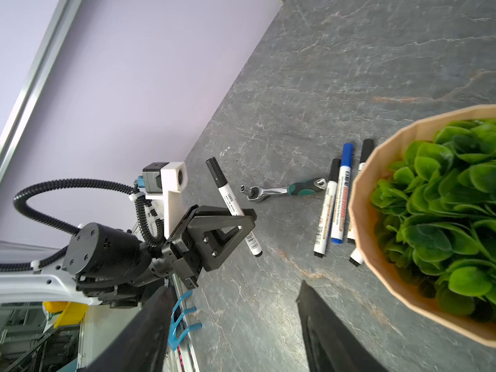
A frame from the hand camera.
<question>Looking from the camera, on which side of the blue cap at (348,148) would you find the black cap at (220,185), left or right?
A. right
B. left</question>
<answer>B.</answer>
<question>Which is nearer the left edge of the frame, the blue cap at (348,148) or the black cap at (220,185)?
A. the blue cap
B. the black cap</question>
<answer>B.</answer>
